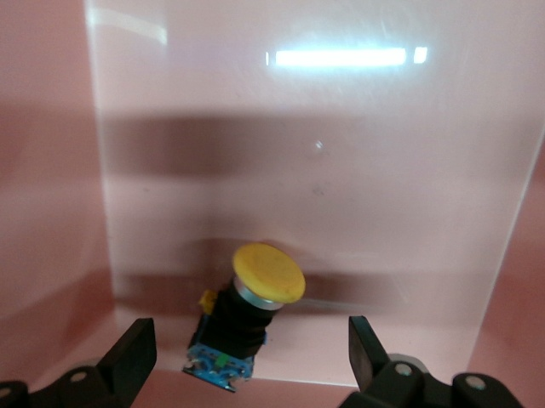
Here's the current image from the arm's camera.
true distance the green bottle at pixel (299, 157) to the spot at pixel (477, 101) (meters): not visible
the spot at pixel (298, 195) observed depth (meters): 0.173
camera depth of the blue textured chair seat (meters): not in this picture
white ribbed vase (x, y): not found
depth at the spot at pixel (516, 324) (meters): 0.160
